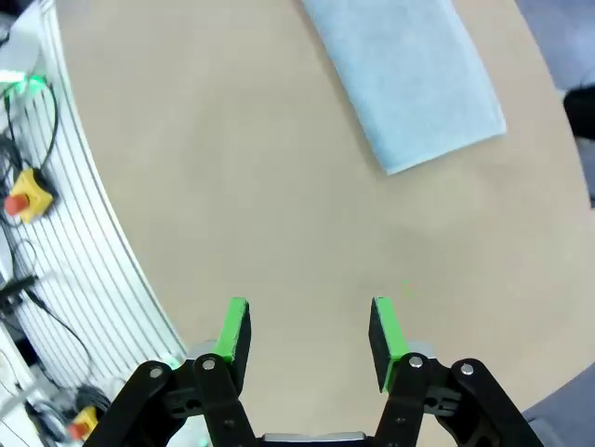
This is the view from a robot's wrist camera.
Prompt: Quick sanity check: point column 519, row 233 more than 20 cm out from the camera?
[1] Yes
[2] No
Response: 1

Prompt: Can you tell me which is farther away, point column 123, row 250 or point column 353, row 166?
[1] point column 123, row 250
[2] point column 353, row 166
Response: 1

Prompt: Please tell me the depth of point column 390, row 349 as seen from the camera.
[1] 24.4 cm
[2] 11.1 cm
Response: 2

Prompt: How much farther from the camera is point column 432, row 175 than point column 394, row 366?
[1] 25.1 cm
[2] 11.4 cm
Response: 1

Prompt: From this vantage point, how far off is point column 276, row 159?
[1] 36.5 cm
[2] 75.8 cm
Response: 1

